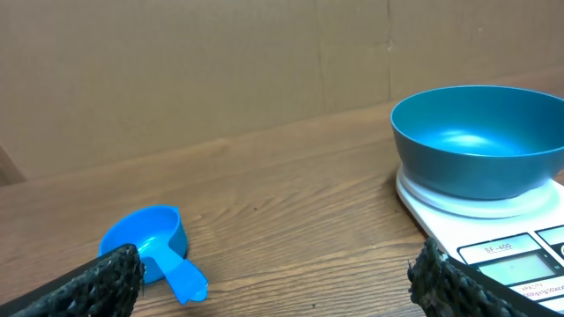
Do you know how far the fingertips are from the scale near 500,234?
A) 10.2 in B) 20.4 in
A) 10.2 in
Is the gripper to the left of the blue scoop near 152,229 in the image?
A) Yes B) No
B) No
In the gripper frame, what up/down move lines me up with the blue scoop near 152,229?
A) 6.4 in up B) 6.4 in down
B) 6.4 in down
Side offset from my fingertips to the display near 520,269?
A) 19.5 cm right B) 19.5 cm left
A) 19.5 cm right
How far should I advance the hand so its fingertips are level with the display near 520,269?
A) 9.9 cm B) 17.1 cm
A) 9.9 cm
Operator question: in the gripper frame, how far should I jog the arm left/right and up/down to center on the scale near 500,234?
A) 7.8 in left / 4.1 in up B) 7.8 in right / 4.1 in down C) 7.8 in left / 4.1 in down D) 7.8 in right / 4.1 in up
B) 7.8 in right / 4.1 in down
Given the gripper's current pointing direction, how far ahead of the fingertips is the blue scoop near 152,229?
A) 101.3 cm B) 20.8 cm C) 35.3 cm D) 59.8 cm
B) 20.8 cm
